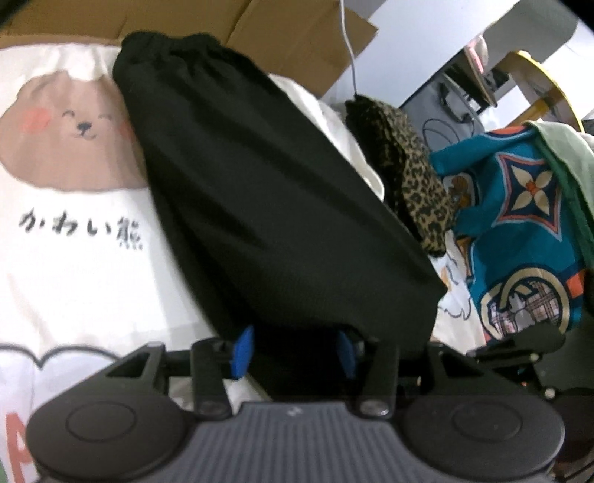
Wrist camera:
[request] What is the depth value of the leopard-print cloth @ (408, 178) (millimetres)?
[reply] 402 mm.
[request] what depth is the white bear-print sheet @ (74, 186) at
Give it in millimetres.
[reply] 153 mm.
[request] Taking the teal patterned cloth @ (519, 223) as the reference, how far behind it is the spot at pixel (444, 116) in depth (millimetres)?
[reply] 330 mm.
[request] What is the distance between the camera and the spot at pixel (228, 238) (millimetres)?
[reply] 183 mm.
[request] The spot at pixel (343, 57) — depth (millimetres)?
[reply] 429 mm.
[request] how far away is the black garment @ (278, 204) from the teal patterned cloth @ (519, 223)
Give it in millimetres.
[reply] 512 mm.
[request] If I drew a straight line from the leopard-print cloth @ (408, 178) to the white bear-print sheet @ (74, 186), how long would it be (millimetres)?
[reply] 441 mm.
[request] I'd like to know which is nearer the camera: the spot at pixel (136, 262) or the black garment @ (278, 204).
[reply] The spot at pixel (136, 262).
